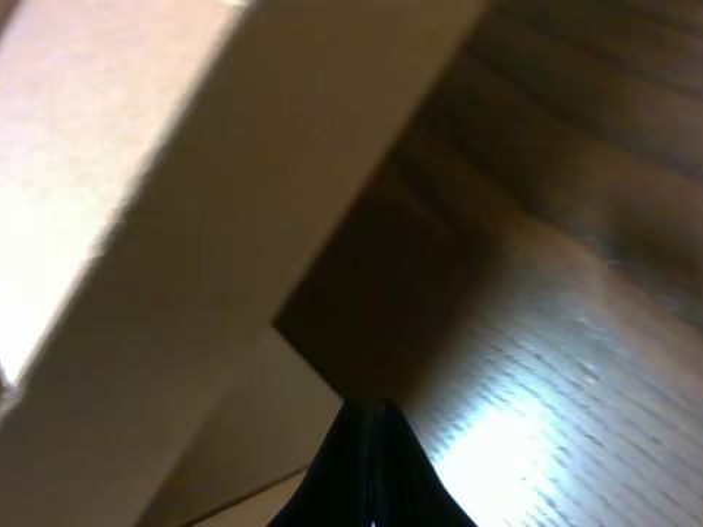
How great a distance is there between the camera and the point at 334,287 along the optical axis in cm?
18.7

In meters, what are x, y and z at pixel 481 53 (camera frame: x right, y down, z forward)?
(0.040, -0.065, 0.144)

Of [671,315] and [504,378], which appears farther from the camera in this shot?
[504,378]

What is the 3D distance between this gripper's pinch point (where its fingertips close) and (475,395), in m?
0.06

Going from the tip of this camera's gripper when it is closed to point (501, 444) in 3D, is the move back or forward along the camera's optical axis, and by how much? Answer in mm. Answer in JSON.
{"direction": "forward", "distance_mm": 48}

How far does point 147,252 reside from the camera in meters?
0.08

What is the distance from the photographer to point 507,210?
140mm

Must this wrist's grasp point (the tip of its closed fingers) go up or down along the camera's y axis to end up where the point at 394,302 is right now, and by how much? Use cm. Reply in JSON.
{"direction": "up", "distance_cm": 2.1}

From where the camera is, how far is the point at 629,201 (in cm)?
11.9

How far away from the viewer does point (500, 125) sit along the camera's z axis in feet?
0.46

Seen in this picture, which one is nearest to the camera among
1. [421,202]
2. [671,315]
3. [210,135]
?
[210,135]

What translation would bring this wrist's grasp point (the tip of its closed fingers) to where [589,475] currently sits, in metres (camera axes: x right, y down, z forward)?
(0.061, 0.023, 0.031)

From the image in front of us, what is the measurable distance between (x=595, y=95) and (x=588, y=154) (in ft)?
0.05

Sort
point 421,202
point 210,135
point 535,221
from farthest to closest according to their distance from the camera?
point 421,202
point 535,221
point 210,135

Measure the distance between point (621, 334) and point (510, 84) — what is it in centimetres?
7.7

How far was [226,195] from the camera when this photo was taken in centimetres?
8.4

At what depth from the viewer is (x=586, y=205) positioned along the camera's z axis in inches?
4.93

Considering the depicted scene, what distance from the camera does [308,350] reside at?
0.646 ft

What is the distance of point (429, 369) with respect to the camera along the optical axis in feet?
0.52

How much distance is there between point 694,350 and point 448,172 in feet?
0.27

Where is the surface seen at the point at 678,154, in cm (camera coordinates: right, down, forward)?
(7.9, -2.6, 11.1)

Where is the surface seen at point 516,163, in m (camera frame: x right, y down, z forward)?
(0.049, -0.030, 0.138)

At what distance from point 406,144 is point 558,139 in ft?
0.17

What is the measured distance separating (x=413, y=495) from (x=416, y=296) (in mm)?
104

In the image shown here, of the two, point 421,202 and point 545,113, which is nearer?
point 545,113

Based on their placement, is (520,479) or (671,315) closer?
(671,315)

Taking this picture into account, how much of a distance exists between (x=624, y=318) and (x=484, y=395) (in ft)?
0.16
